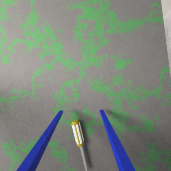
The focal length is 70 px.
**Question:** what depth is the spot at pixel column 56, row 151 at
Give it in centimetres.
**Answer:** 19.0 cm

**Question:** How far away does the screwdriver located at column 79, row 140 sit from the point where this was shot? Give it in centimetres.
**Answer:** 15.8 cm

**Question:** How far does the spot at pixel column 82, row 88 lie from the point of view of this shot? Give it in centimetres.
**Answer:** 16.7 cm

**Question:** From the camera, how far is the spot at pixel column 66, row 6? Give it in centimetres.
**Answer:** 15.8 cm

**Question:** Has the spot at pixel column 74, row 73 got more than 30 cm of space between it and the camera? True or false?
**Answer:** False

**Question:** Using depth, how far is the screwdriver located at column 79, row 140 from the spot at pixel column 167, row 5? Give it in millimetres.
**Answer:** 1518 mm

